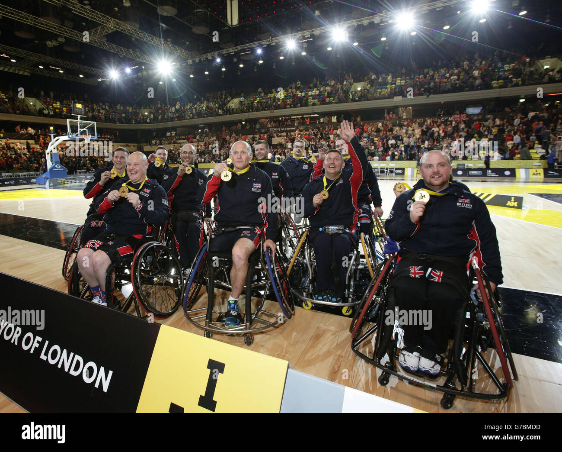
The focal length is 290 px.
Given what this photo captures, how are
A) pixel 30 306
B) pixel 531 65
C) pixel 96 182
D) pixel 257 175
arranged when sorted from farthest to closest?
1. pixel 531 65
2. pixel 96 182
3. pixel 257 175
4. pixel 30 306

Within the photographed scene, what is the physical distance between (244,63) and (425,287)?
22784 millimetres

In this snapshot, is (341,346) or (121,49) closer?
(341,346)

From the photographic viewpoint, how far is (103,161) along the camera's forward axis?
69.6 ft

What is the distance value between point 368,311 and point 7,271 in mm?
4395

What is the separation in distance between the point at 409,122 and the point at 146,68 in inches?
677

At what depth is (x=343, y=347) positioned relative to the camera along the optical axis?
2.19 metres

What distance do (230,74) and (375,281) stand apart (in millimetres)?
24955

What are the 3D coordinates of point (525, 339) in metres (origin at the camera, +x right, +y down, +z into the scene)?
(1.88, 0.87, 2.22)

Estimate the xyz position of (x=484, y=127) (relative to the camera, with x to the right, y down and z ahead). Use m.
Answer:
(10.29, -4.99, 14.62)

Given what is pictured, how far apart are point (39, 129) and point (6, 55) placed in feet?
17.6

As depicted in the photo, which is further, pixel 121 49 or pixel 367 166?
pixel 121 49

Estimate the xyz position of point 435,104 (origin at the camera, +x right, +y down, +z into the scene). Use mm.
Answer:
(9251, -7233, 17344)

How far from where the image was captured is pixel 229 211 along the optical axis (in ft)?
8.83

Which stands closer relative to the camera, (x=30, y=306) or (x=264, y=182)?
(x=30, y=306)

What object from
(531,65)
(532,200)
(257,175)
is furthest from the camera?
(531,65)

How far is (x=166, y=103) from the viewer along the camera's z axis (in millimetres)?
26375

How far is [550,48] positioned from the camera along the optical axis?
1520 centimetres

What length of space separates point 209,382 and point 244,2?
591 inches

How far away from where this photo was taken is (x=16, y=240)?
17.1ft

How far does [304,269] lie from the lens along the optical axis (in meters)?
3.70

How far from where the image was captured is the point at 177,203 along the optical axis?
381 cm
